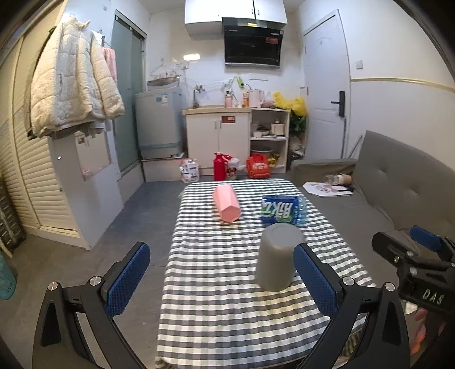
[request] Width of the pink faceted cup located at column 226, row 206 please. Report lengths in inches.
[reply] 2.3 in
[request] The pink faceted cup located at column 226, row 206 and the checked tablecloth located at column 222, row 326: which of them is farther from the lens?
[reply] The more distant is the pink faceted cup.
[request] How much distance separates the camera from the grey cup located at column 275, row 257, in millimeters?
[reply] Looks like 221 mm.
